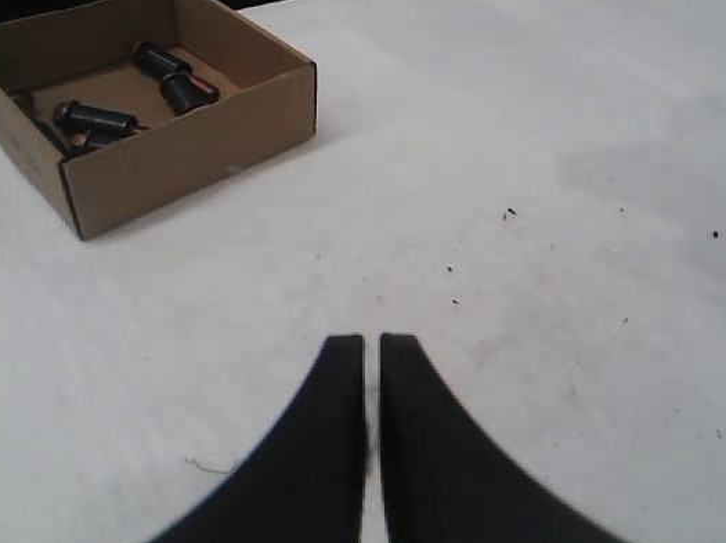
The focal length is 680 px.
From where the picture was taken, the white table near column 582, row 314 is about 31.6 centimeters away.
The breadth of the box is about 15.7 centimeters.
